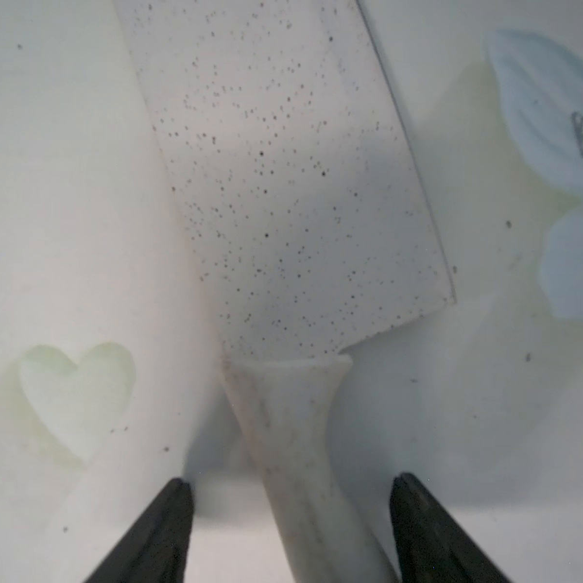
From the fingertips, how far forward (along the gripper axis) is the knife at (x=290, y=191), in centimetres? Estimated 4 cm.
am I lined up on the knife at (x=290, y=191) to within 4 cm No
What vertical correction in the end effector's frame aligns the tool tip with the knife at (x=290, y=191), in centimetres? Shift 7 cm up.
